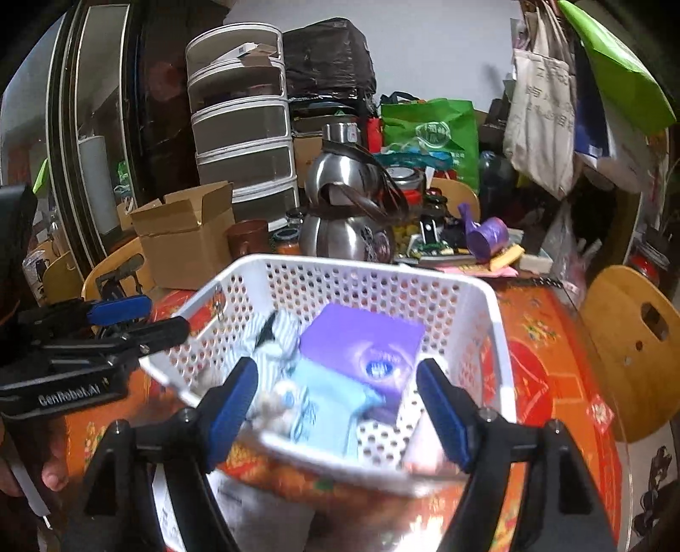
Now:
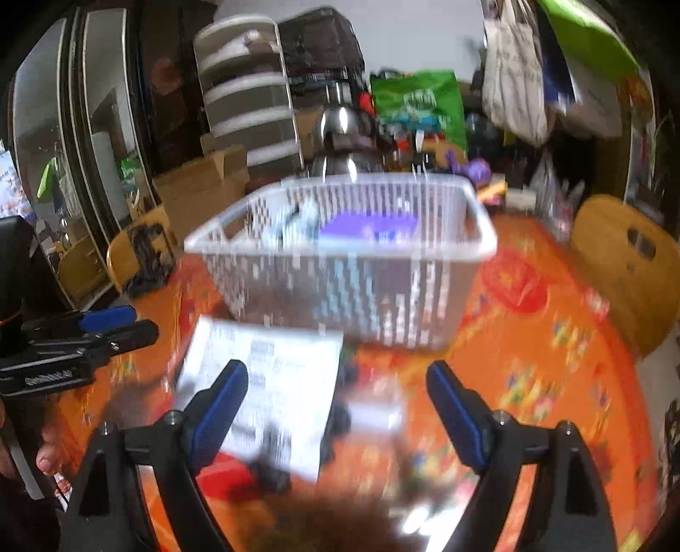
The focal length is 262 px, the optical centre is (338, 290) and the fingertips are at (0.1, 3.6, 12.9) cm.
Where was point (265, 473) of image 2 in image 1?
out of view
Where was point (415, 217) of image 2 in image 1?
[420, 322]
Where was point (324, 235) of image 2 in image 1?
[305, 353]
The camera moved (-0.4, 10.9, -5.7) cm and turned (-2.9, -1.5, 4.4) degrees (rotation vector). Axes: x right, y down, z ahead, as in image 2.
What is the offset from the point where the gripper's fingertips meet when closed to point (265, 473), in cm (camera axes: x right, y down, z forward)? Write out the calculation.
Match in image 1: out of view, so can't triangulate
Depth ~ 15.7 cm
Right of the camera ~ -5.6 cm
Down from the camera ~ 13.9 cm
From the fingertips = (right, down, depth) - fingertips = (-5.6, 13.9, 15.7) - (0.1, 3.6, 12.9) = (-5.7, 10.3, 2.8) cm
Would closing now pinch that exact spot? no
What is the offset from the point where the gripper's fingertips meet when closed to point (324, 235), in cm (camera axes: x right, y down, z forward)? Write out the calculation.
Match in image 1: (305, 353)
Lens distortion: small
Corrected for the turn = (305, 353) rotated by (2.9, 1.5, -4.4) degrees = (317, 341)
Parallax in y = 341 - 235 = 106 px
Pixels from centre = 341 - 290 = 51 px
Depth = (focal length * move down - pixels from centre * move ahead) / parallax = (262 * 10.9 - 51 * (-5.7)) / 106 = (2855.8 - (-290.7)) / 106 = 3146.5 / 106 = 29.7 cm
Right of the camera = (x - centre x) * depth / focal length = (324 - 338) * 29.7 / 262 = -1.6 cm
Down from the camera = (y - centre y) * depth / focal length = (235 - 290) * 29.7 / 262 = -6.2 cm
From the fingertips = (right, down, depth) - fingertips = (-1.6, -6.2, 29.7) - (0.1, 3.6, 12.9) = (-1.7, -9.8, 16.8) cm
Would closing now pinch that exact spot? no
